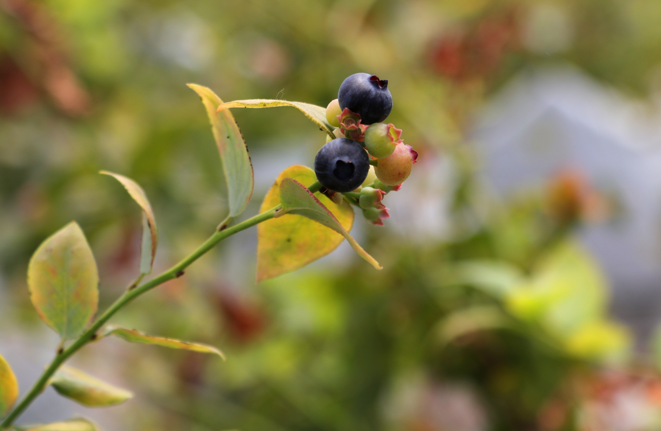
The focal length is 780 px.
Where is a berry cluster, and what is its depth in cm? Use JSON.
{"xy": [361, 142], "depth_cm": 17.5}
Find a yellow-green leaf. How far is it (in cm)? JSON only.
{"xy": [229, 151], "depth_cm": 19.6}
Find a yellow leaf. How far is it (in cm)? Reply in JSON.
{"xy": [65, 281], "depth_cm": 20.1}
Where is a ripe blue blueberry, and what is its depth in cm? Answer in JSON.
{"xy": [342, 165], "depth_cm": 16.9}
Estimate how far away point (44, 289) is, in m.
0.20
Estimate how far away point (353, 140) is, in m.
0.17
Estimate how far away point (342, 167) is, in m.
0.17
